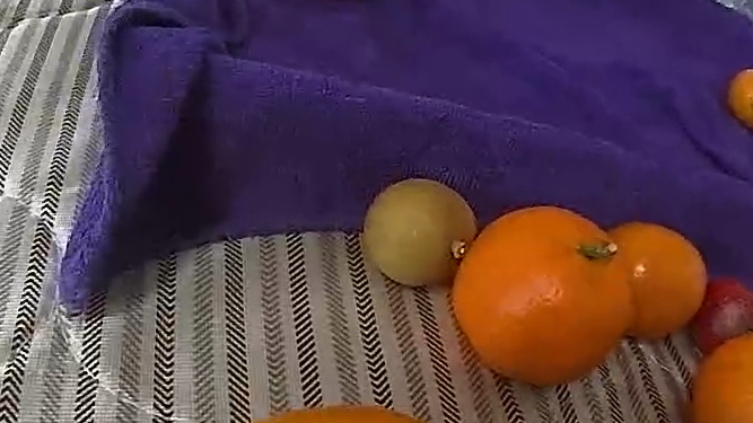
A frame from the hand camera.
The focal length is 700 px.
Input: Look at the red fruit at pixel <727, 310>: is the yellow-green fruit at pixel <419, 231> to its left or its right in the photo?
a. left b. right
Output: a
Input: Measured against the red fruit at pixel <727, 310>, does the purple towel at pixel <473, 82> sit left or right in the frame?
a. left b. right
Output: a
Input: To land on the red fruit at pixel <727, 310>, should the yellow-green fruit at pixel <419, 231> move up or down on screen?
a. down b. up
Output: a
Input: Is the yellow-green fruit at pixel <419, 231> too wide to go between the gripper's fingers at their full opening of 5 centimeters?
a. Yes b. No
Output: b
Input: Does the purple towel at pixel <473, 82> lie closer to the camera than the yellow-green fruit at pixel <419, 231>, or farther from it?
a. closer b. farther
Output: b
